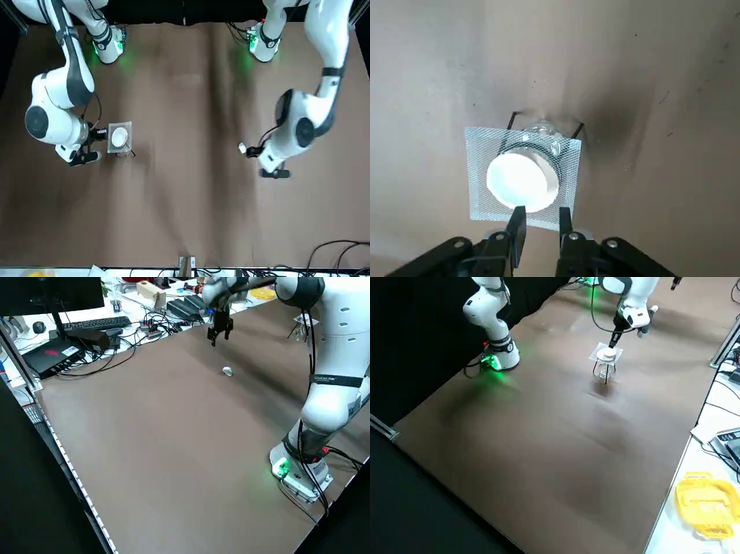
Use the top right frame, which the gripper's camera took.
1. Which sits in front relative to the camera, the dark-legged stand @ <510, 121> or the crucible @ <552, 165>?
crucible
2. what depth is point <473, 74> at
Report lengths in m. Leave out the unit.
0.345
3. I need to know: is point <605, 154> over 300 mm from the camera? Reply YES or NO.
YES
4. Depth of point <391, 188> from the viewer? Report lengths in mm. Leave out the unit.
455
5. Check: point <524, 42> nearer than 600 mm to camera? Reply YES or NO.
YES
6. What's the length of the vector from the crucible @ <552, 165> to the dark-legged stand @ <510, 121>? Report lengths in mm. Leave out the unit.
123
